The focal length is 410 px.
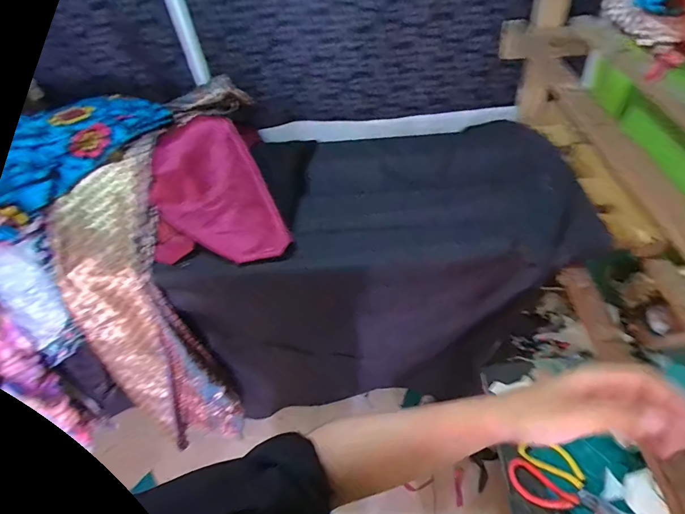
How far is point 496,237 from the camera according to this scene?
2.635 ft

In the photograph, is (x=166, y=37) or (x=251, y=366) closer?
(x=251, y=366)

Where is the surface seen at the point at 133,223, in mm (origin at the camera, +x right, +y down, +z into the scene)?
(-443, -70, 867)

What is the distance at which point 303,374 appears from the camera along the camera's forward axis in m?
1.106

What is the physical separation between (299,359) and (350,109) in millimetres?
779

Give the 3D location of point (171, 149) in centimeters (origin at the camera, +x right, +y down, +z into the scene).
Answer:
(-39.3, -24.9, 94.4)

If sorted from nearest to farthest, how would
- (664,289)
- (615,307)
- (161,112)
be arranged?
1. (664,289)
2. (615,307)
3. (161,112)

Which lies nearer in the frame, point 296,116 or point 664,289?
point 664,289

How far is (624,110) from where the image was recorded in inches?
45.37

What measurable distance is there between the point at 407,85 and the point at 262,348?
861 millimetres

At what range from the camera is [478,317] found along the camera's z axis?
870 millimetres

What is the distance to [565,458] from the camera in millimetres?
712

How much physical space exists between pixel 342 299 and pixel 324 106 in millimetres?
634

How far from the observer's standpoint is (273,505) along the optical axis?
338 millimetres

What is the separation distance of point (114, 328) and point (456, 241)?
0.755 m

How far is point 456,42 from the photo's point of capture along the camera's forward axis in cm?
114.0

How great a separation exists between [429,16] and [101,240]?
99.2 cm

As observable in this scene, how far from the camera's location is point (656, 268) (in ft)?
2.689

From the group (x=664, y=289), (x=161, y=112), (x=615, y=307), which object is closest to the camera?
(x=664, y=289)

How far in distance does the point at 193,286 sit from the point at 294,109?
2.240 feet

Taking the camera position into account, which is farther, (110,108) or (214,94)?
(214,94)

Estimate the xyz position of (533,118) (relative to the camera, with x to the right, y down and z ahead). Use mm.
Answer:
(537, -390, 1150)

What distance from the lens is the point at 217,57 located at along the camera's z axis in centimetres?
112.5
